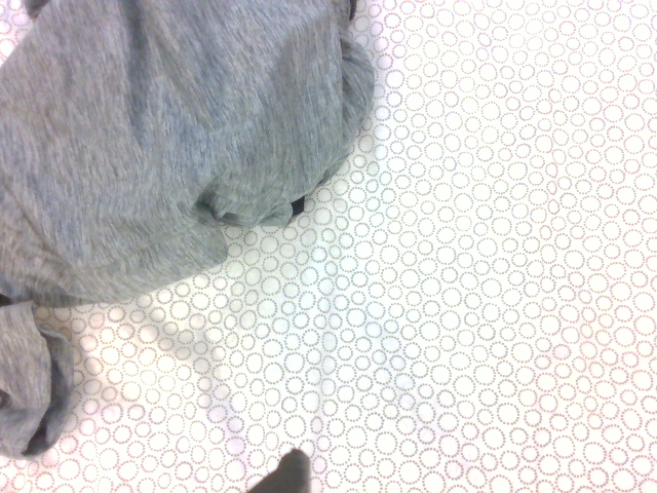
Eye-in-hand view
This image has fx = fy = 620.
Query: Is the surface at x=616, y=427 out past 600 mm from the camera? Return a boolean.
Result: False
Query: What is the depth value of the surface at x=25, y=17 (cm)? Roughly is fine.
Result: 46 cm.
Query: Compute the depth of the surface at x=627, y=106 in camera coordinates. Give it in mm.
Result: 443 mm.
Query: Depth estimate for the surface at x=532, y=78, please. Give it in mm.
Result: 445 mm.
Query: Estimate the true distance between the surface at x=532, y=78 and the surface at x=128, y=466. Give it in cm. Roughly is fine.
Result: 39 cm.
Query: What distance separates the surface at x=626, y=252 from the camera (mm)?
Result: 436 mm.
